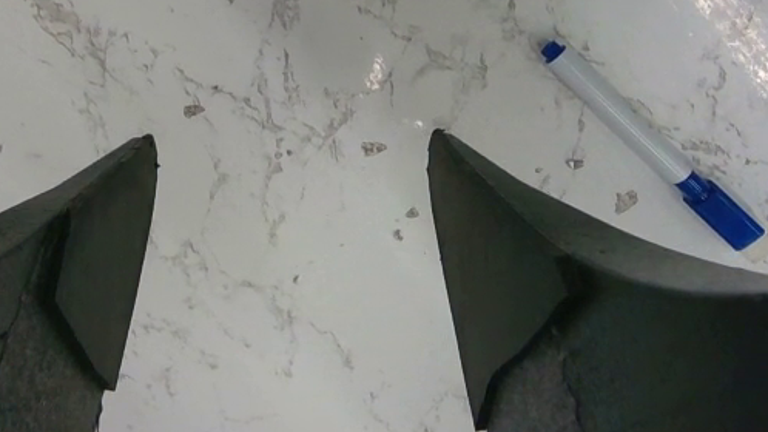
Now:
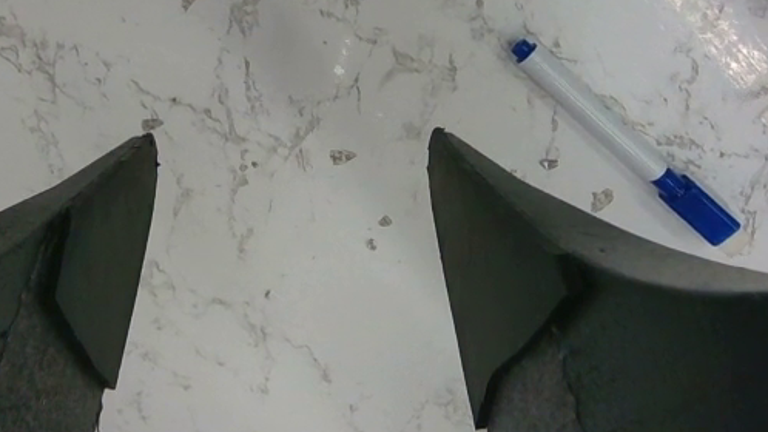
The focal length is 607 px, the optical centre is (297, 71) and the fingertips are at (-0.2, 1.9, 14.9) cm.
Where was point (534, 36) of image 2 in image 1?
[563, 38]
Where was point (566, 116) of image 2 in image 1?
[592, 118]
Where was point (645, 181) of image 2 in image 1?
[669, 184]
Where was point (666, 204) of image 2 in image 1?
[691, 207]
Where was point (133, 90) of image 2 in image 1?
[177, 77]
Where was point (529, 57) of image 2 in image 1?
[558, 59]
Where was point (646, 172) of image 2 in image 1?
[671, 174]
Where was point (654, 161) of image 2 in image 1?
[679, 164]
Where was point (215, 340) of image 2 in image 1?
[242, 321]
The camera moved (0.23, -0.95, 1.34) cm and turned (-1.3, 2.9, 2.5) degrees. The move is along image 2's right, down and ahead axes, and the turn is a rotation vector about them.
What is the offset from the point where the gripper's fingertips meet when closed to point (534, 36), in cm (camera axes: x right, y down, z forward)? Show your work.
In image 1: (563, 38)
Lens distortion: small
Without the rotation = (563, 38) rotated by (1.3, -2.9, -2.5) degrees = (526, 14)
Shift in y = 14 - 36 = -22 px
Pixels from centre = 14 - 71 = -57 px
Depth = (focal length * move down - pixels from centre * move ahead) / shift = (607 * (-0.95) - (-57) * 1.34) / (-22) = (-576.65 - (-76.38)) / (-22) = -500.27 / (-22) = 22.7 cm
Right of the camera = (x - centre x) * depth / focal length = (534 - 297) * 22.7 / 607 = 8.9 cm
Down from the camera = (y - centre y) * depth / focal length = (36 - 71) * 22.7 / 607 = -1.3 cm
From the fingertips = (right, down, depth) - fingertips = (8.9, -1.3, 22.7) - (-0.2, 1.9, 14.9) = (9.1, -3.2, 7.8) cm
Between the fingers? no
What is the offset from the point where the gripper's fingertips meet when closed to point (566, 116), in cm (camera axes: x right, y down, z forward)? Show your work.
In image 1: (592, 118)
Lens distortion: small
Without the rotation = (592, 118) rotated by (1.3, -2.9, -2.5) degrees = (556, 91)
Shift in y = 91 - 116 = -25 px
Pixels from centre = 91 - 71 = 20 px
Depth = (focal length * move down - pixels from centre * move ahead) / shift = (607 * (-0.95) - 20 * 1.34) / (-25) = (-576.65 - 26.8) / (-25) = -603.45 / (-25) = 24.1 cm
Right of the camera = (x - centre x) * depth / focal length = (566 - 297) * 24.1 / 607 = 10.7 cm
Down from the camera = (y - centre y) * depth / focal length = (116 - 71) * 24.1 / 607 = 1.8 cm
From the fingertips = (right, down, depth) - fingertips = (10.7, 1.8, 24.1) - (-0.2, 1.9, 14.9) = (10.9, -0.1, 9.2) cm
Between the fingers? no
